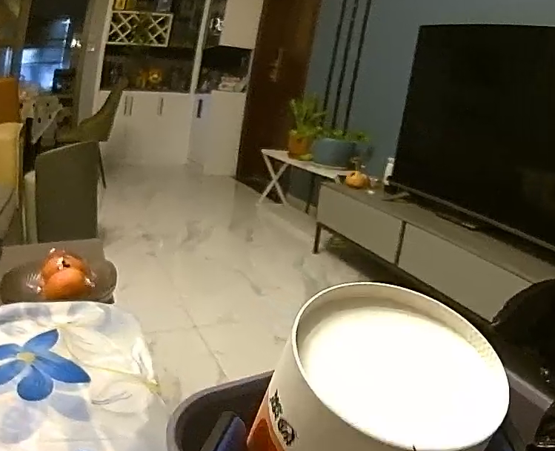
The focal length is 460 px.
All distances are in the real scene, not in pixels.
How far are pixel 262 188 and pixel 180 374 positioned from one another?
2.662 metres

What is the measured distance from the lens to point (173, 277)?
1961 millimetres

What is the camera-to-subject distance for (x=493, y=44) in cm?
162.4

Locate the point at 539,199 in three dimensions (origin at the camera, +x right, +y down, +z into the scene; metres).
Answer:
(0.946, -0.126, 1.462)

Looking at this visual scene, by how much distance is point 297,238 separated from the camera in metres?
2.654

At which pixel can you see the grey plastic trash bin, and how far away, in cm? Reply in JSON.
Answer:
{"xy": [204, 410], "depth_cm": 24.2}

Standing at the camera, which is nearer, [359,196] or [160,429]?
[160,429]

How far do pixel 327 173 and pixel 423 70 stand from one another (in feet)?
2.537

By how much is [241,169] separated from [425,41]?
8.810ft

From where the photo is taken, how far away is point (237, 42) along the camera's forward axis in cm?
425.4

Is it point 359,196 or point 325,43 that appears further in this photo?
point 325,43

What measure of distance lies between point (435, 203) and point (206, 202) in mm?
1846

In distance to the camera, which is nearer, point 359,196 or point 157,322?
point 157,322

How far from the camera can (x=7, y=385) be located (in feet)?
0.882

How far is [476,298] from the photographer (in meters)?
1.420

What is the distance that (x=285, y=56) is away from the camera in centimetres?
377.0

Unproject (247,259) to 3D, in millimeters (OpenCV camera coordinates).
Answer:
(-152, 168, 2253)

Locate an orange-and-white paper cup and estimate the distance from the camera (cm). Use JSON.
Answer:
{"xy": [363, 443], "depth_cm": 7.5}

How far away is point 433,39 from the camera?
1927mm
